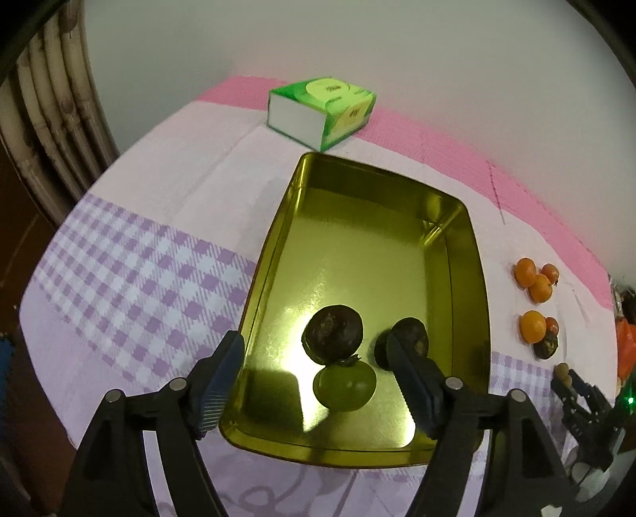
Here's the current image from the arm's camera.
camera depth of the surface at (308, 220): 226 mm
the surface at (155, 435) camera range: 121 mm
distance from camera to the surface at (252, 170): 249 mm
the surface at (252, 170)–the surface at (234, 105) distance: 188 mm
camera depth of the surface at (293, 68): 358 mm
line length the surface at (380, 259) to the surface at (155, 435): 243 mm
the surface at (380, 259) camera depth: 220 mm
